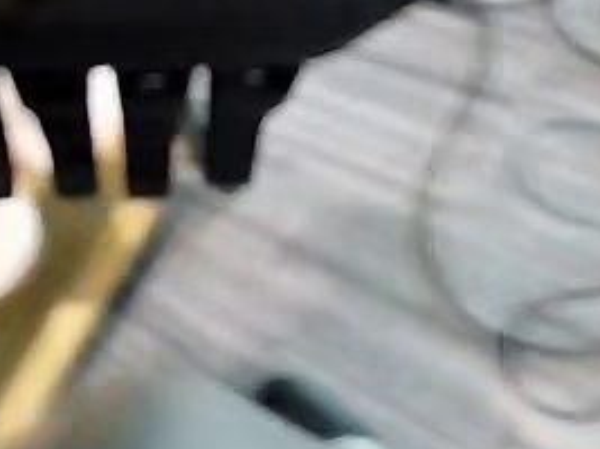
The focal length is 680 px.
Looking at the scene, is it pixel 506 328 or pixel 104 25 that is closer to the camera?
pixel 104 25

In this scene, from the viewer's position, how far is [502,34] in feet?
2.12

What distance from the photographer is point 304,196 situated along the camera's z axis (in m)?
0.65

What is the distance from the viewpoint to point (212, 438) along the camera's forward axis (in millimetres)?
139

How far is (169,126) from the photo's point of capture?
0.389 feet

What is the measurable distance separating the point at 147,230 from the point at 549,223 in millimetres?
357

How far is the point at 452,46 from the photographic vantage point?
0.65m

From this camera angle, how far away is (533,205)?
0.62 metres

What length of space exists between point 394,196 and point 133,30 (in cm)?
58.2

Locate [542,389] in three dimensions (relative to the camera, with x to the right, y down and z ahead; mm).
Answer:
(181, 128, 591)

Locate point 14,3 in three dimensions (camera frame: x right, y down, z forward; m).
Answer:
(-0.025, -0.020, 0.055)

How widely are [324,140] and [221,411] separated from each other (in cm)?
52.7

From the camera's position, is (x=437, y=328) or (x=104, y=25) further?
(x=437, y=328)

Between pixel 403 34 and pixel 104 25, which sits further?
pixel 403 34

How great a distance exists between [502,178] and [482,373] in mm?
164

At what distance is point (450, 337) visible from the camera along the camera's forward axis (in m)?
0.61

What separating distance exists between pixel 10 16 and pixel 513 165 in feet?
1.98

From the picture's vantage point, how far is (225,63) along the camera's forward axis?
76 mm

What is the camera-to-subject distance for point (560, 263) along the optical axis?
0.61 m

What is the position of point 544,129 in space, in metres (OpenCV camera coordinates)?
(0.198, -0.082, 0.627)

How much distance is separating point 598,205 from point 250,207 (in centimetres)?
28.5
